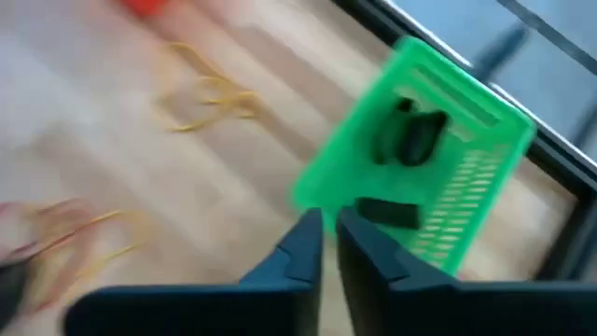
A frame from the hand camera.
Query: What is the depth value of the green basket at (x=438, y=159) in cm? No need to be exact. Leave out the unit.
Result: 26
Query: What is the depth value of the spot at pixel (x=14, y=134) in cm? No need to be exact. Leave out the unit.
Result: 23
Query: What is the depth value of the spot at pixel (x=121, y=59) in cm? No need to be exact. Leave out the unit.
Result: 25
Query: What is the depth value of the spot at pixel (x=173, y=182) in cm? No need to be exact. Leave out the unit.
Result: 23
